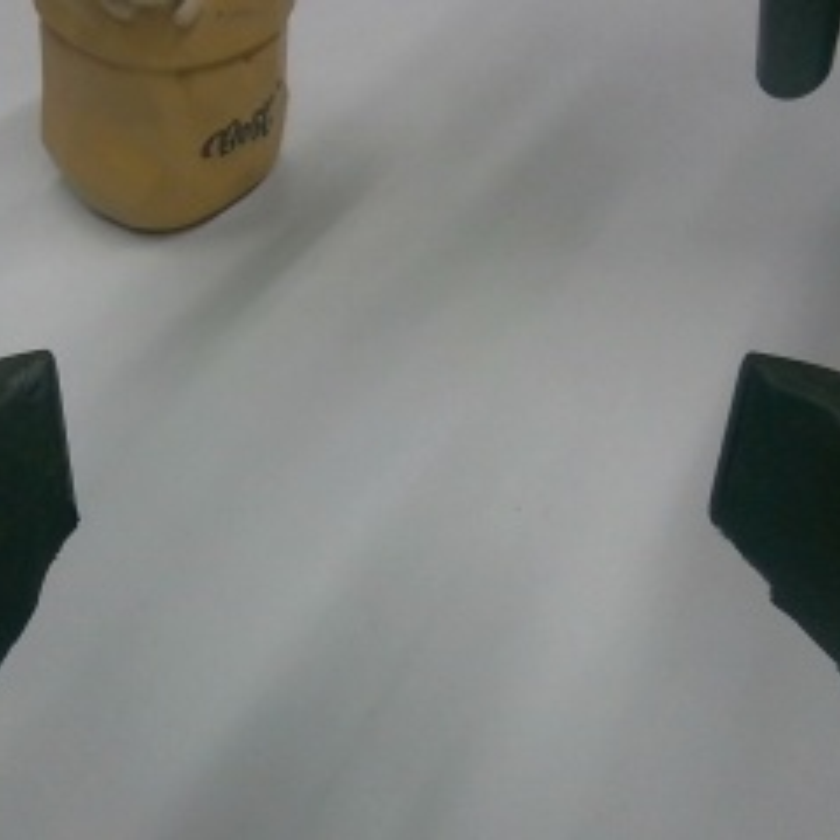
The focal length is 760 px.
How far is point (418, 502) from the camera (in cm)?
21.5
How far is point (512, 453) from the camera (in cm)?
22.8
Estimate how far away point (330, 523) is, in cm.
20.9
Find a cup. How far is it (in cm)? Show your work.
Position in the image: (162, 117)
Edges: (43, 117), (285, 117)
Apparent size = 285 - 43 = 242 px
Real size ≈ 7.8 cm
Depth = focal length * real size / apparent size = 760 * 7.8 / 242 = 24.5 cm
